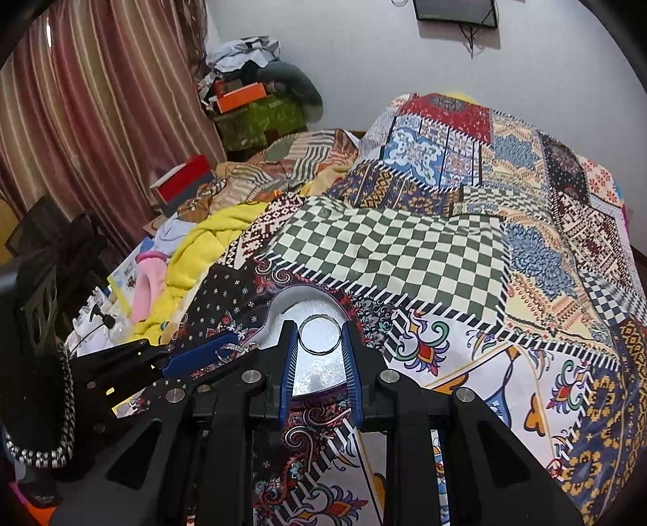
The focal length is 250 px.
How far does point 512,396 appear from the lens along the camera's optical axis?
123 millimetres

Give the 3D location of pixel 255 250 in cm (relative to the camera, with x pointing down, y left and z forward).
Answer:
(-2.1, 7.2, 29.8)

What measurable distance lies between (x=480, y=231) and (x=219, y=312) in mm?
304

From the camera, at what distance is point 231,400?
66mm

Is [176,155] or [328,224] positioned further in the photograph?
[176,155]

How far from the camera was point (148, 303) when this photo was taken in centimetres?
51.1

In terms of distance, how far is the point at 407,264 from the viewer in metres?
0.217

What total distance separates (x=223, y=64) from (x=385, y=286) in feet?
5.303

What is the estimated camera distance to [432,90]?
0.963 meters

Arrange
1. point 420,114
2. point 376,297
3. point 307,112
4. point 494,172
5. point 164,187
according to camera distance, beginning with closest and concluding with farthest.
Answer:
point 376,297 < point 494,172 < point 420,114 < point 164,187 < point 307,112

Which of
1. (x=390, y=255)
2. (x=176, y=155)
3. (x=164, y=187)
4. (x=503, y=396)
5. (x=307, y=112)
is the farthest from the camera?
(x=307, y=112)

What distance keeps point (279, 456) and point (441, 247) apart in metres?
0.227

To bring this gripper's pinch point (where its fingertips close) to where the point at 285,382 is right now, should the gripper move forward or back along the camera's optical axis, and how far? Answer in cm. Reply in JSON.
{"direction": "back", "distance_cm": 5.1}

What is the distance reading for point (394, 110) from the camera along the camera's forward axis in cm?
51.8

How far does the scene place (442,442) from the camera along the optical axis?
60 millimetres

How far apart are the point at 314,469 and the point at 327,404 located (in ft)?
0.175

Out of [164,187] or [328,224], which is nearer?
[328,224]

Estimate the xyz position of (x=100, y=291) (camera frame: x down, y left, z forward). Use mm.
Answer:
(77, 710, 596)

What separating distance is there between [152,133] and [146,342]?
169.0 centimetres

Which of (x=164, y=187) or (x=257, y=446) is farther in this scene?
(x=164, y=187)

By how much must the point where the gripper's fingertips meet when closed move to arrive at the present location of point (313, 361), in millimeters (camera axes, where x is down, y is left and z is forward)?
(34, 2, 51)

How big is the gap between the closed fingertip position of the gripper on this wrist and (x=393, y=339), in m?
0.090

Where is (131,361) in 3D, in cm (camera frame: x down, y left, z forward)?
(5.8, 11.4, 11.6)

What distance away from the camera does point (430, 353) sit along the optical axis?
16.8cm

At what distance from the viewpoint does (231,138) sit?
143.4cm

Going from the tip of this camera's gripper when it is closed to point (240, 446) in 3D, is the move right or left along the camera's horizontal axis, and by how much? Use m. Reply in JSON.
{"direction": "left", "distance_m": 0.020}

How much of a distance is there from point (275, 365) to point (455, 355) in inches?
5.53
